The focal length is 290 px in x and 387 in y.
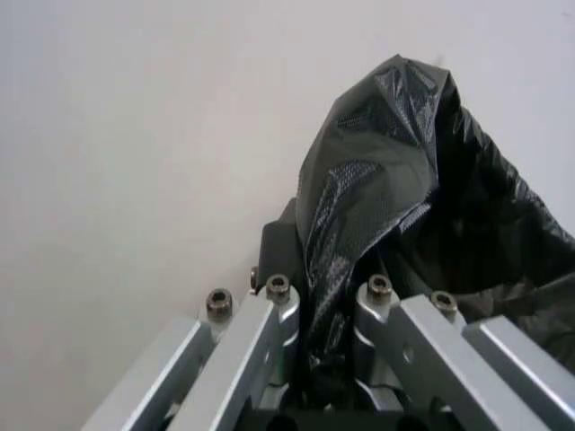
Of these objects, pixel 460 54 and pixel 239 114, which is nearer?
pixel 239 114

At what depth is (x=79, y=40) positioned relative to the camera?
0.282m

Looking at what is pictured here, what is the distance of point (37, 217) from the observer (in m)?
0.307

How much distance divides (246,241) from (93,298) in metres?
0.188

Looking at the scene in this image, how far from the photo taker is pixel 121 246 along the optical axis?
0.340 m

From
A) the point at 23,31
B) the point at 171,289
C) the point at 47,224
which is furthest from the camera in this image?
the point at 171,289

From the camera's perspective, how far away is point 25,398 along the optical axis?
13.72 inches

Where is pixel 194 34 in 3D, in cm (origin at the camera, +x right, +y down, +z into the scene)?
(-9.7, -14.6, 31.1)

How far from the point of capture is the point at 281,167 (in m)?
0.377

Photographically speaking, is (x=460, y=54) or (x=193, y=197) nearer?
(x=193, y=197)

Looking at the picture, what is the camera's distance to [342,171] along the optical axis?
10.2 centimetres

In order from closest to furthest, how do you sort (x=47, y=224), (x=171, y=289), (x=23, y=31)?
(x=23, y=31)
(x=47, y=224)
(x=171, y=289)

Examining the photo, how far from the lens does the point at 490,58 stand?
434 mm

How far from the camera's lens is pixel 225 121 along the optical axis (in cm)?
34.2

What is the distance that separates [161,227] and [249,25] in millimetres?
203

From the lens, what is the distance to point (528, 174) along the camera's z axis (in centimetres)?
51.7

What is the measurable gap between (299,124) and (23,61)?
0.283 metres

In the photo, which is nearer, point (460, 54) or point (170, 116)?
point (170, 116)

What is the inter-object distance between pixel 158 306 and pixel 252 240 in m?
0.136

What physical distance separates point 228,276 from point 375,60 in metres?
0.288

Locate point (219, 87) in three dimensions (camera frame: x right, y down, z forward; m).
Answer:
(-0.074, -0.110, 0.332)

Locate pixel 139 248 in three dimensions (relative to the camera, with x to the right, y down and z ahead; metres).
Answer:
(-0.173, 0.029, 0.347)

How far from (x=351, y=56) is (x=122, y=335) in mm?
393
